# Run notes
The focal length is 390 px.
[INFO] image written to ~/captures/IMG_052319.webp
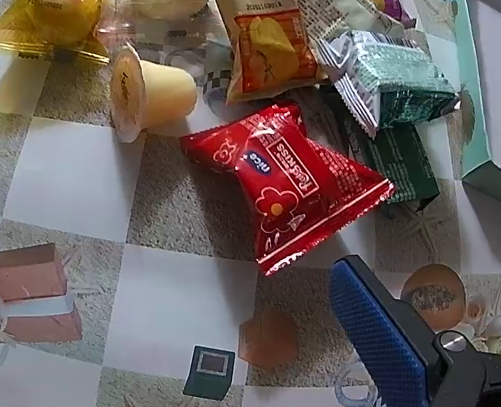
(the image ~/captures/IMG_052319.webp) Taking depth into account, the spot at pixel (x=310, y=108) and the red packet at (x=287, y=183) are 81 mm apart.
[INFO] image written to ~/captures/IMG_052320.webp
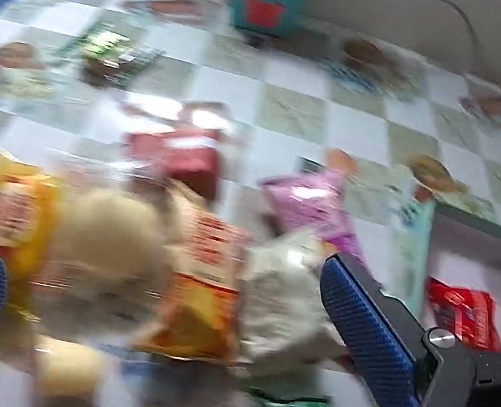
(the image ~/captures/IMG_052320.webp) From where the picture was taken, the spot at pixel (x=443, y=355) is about 75 mm away.
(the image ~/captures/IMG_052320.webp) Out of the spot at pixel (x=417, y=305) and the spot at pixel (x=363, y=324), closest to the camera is the spot at pixel (x=363, y=324).
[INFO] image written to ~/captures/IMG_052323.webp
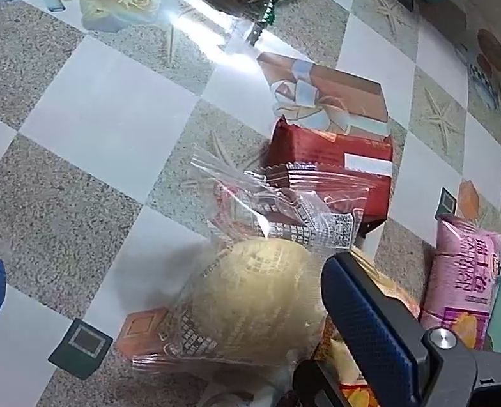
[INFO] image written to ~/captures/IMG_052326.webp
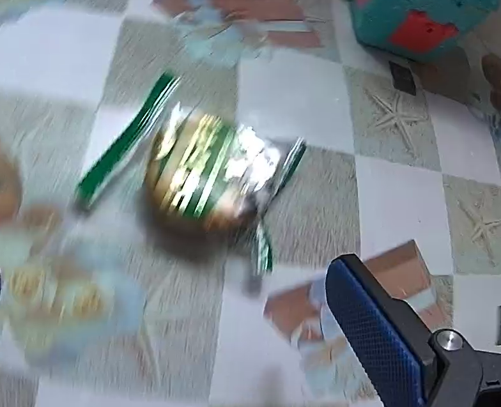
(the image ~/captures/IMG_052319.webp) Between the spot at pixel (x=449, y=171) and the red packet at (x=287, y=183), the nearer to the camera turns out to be the red packet at (x=287, y=183).
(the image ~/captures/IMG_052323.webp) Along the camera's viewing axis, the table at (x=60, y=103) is 160 mm out.
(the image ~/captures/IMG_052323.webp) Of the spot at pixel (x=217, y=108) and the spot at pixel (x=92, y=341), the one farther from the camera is the spot at pixel (x=217, y=108).
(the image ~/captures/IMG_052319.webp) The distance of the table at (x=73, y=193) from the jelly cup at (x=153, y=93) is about 66 mm.
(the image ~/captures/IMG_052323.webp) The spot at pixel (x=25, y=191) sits 150 mm from the camera.
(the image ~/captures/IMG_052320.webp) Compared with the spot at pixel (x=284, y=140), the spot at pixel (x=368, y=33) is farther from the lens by 123 mm.
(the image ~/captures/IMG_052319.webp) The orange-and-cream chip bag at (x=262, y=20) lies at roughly 194 mm from the camera.
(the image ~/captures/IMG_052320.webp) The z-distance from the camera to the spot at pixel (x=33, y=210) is 212 mm.
